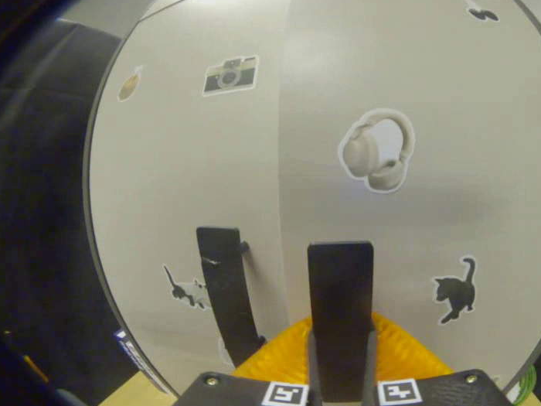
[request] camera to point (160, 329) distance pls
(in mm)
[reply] 224 millimetres
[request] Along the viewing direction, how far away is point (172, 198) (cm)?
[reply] 19.4 centimetres
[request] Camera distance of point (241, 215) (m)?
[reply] 0.176 metres
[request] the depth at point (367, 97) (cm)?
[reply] 14.1 centimetres
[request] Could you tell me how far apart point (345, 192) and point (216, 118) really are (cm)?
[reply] 11.4 centimetres
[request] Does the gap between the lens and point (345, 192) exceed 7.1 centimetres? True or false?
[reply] true
